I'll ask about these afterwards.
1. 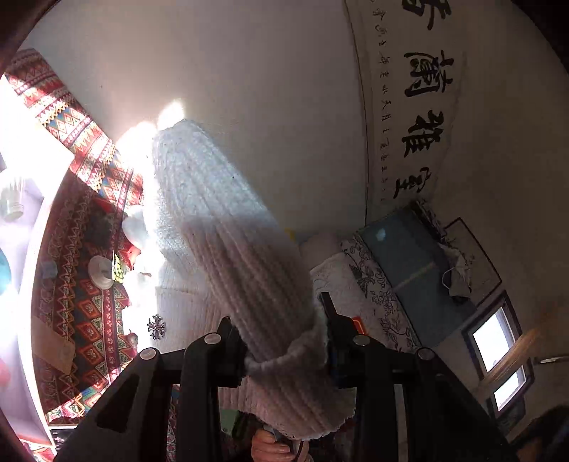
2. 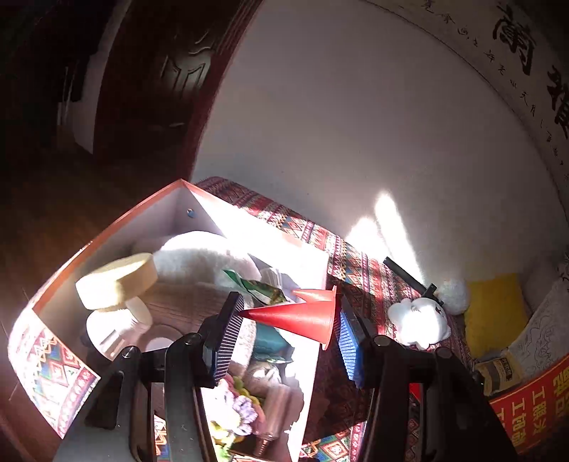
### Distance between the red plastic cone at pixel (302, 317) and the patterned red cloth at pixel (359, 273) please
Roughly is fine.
~52 cm

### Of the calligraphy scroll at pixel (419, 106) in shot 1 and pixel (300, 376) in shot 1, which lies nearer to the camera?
pixel (300, 376) in shot 1

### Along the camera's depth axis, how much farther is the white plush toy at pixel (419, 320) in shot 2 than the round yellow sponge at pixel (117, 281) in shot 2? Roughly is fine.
~27 cm

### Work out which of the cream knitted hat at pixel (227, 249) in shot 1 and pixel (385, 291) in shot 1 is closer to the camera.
the cream knitted hat at pixel (227, 249) in shot 1

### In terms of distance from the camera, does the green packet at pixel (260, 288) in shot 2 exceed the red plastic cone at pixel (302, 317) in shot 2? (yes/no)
yes

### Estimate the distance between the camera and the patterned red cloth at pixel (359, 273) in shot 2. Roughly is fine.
~59 cm

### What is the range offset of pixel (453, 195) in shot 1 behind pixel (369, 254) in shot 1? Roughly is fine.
~22 cm

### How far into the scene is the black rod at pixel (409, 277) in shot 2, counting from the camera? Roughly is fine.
~68 cm

